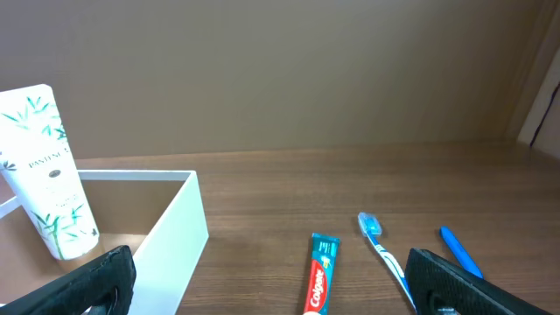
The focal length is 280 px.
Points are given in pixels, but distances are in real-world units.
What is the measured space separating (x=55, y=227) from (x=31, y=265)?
2.28 inches

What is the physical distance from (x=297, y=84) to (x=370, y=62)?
0.15 m

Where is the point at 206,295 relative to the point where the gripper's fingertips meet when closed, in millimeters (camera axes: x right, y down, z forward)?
(-76, 113, 205)

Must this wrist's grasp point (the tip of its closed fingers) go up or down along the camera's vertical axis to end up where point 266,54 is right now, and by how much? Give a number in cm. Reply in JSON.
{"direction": "up", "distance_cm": 22.9}

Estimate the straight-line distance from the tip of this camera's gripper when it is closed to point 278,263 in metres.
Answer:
0.26

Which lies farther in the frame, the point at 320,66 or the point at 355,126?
the point at 355,126

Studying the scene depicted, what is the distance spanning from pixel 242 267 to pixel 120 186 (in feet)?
0.59

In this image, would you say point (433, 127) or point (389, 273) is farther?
point (433, 127)

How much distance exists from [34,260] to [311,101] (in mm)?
493

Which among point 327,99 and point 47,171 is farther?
point 327,99

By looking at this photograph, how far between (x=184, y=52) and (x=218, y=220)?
1.070 ft

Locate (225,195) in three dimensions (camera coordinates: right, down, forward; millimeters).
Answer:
(-87, 65, 474)

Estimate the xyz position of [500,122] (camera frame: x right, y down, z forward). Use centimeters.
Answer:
(49.0, -7.6, 61.7)

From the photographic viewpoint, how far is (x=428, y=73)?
0.57 metres

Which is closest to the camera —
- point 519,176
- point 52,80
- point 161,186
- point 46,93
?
point 46,93

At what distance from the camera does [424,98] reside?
0.59 meters

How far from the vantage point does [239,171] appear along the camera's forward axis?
1.802ft

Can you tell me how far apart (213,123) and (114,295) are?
1.774ft

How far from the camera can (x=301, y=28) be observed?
52.2 cm

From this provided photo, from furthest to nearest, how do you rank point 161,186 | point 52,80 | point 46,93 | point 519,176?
point 52,80 → point 519,176 → point 161,186 → point 46,93

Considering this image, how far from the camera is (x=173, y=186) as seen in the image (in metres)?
0.34

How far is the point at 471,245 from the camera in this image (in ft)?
1.14

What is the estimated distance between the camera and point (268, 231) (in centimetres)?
38.9

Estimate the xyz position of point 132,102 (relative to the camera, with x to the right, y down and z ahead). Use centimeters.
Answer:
(-29.6, -11.0, 57.8)

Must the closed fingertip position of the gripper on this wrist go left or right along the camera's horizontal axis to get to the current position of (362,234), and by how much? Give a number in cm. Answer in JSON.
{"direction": "right", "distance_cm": 11.3}

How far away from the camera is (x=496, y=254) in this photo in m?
0.33

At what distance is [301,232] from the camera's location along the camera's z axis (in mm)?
384
